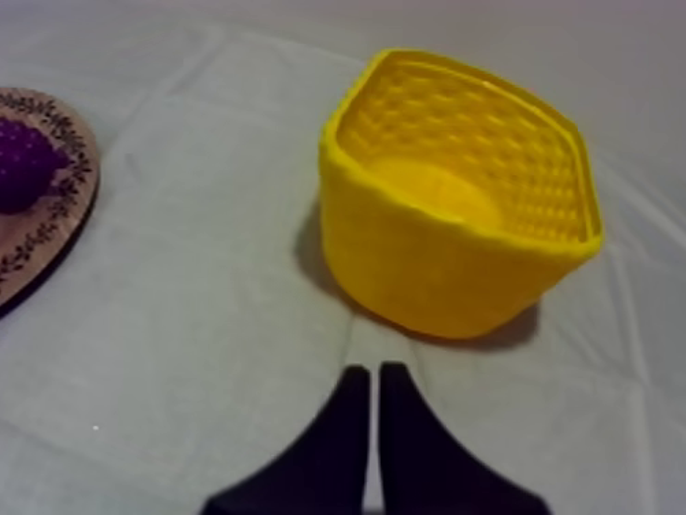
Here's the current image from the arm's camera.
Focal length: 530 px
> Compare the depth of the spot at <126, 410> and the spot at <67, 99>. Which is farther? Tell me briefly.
the spot at <67, 99>
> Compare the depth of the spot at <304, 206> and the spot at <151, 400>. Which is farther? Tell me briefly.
the spot at <304, 206>
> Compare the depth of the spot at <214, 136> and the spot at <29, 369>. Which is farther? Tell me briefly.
the spot at <214, 136>
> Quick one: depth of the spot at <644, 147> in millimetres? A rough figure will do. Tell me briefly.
Approximately 603 millimetres.
